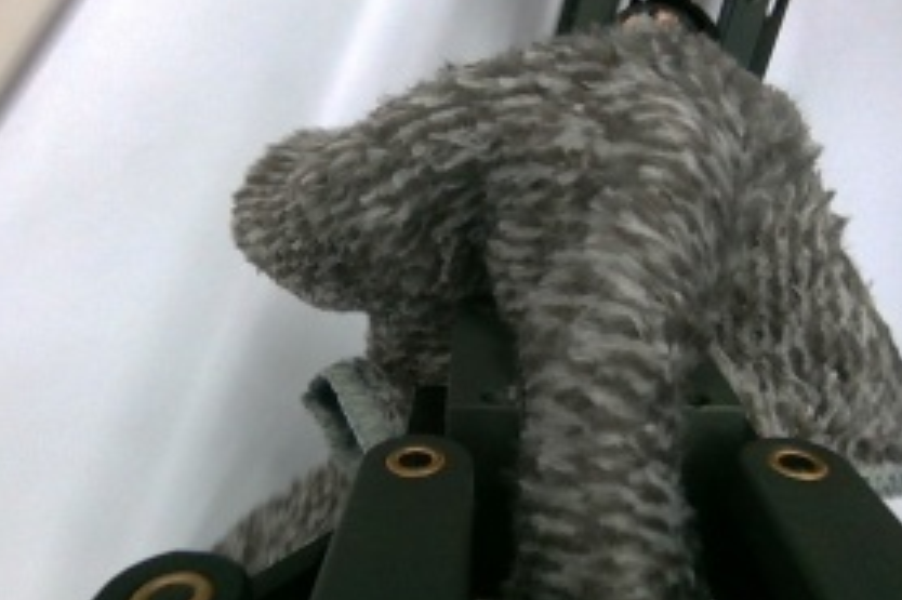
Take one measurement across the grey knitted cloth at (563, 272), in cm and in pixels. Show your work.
Physical size ≈ 6.3 cm
Edges: (464, 66), (693, 543)
Size in the image = √((693 − 464)² + (543 − 66)²) = 529 px
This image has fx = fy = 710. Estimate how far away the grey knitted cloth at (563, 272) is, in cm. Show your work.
Distance = focal length × physical size ÷ size in the image = 710 × 6.3 ÷ 529 = 8.5 cm
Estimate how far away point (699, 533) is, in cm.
7.4
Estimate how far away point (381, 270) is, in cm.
9.7
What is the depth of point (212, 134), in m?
0.21
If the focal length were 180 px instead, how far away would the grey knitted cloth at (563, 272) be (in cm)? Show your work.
Distance = focal length × physical size ÷ size in the image = 180 × 6.3 ÷ 529 = 2.1 cm
